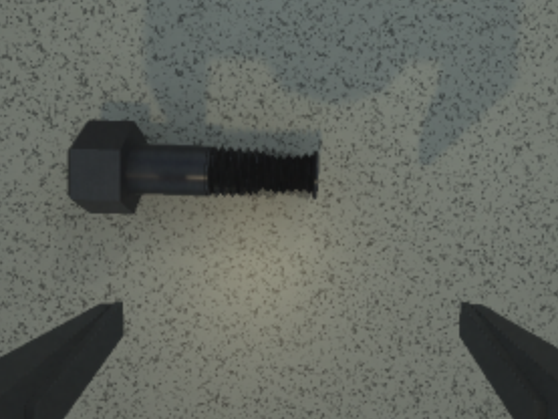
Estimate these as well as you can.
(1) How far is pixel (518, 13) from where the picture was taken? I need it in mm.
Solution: Roughly 185 mm from the viewpoint.
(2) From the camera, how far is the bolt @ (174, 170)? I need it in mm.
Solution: It's roughly 182 mm from the lens.
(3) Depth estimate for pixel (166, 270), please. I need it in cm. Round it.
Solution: That's 22 cm.
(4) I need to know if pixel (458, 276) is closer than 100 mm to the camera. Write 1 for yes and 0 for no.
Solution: 0
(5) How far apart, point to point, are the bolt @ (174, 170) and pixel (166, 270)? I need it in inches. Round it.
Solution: Looks like 2 in.
